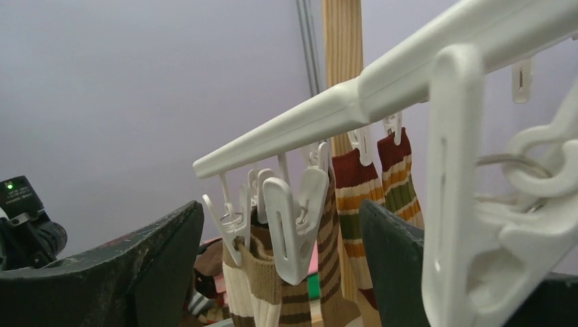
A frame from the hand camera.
Looking down from my wrist, is the striped sock @ x=340, y=310 off to my left? Yes or no? no
In which lateral direction, left or right, does the ribbed cuff @ x=354, y=174 sit relative to the gripper? right
Please say distance from gripper finger tip until the white clip @ x=235, y=228. 5.1 cm
